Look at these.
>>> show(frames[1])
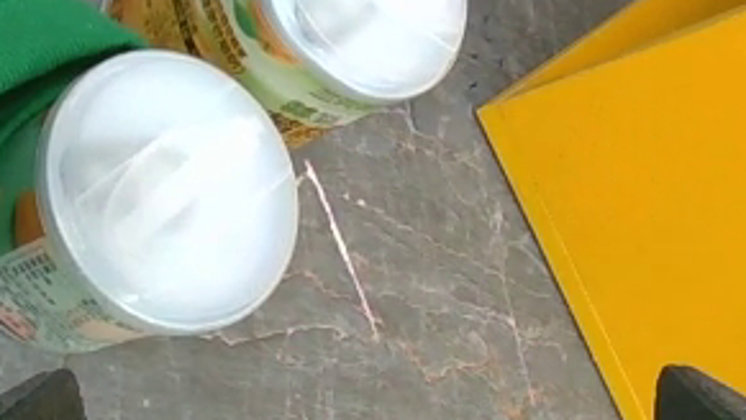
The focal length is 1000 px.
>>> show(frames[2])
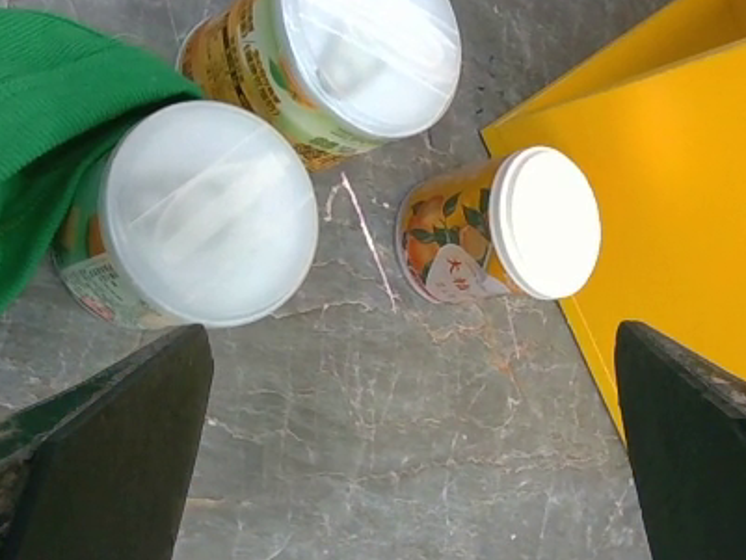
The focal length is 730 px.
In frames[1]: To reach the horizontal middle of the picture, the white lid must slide right.
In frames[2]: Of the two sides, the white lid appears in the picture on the left.
